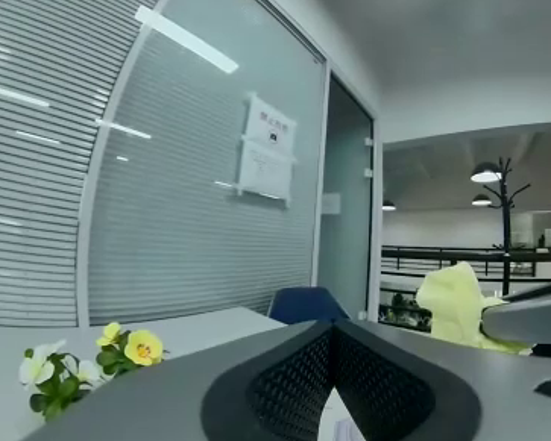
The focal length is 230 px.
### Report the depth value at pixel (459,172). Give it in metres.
2.69 m

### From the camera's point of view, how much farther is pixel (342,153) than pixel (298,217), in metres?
0.95 m

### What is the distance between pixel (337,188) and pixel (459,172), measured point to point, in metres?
2.22 m

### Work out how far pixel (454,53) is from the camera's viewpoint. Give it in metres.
1.55 m

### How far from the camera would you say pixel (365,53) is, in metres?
1.91 m

